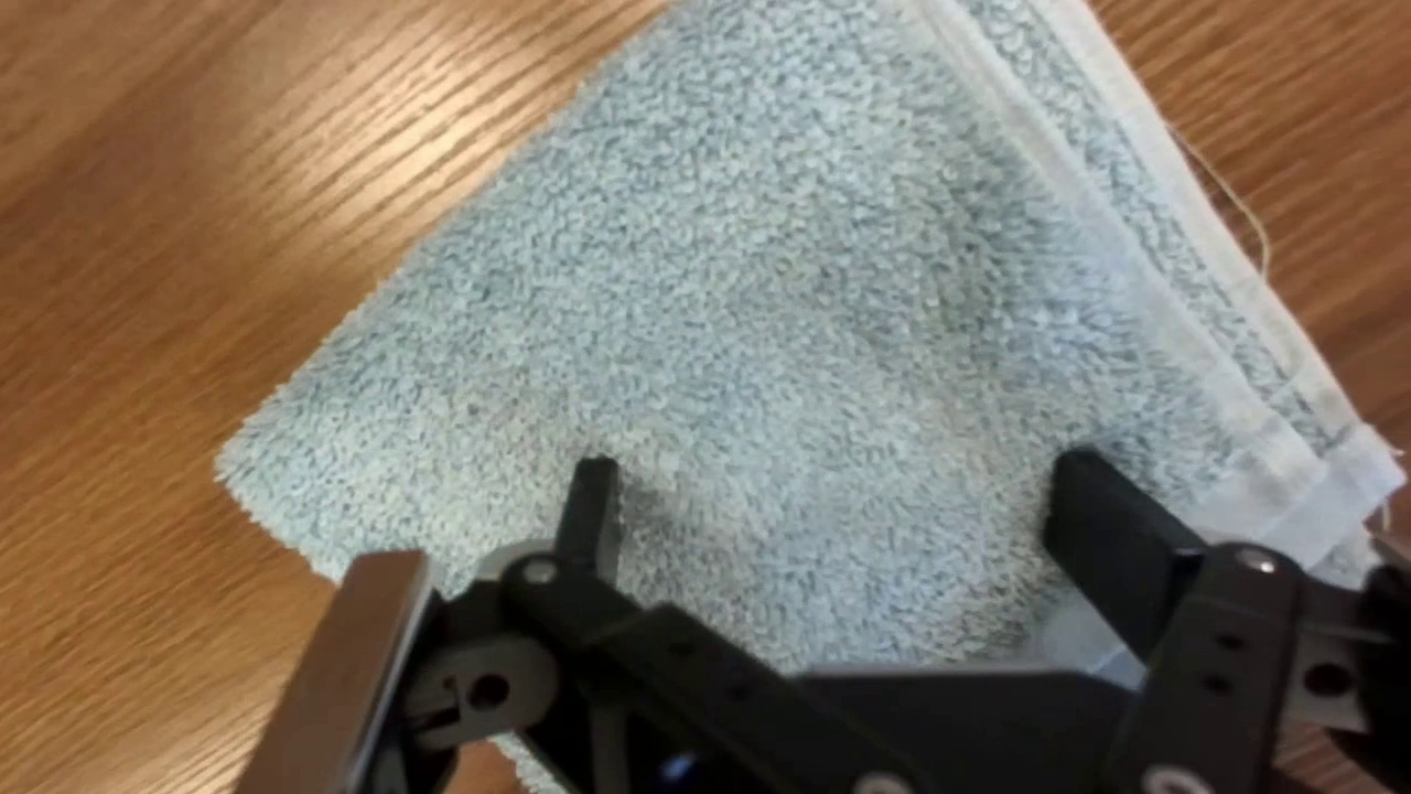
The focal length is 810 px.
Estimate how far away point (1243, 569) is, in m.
0.11
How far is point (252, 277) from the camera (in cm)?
17.7
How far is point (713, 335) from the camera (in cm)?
16.8
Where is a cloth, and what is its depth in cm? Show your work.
Position in the image: (840, 274)
Edges: (331, 335), (1303, 335)
Span in pixels = 1303 − 331 = 972 px
Actual span ≈ 19.9 cm
Depth = focal length × actual span / span in pixels = 810 × 19.9 / 972 = 16.6 cm
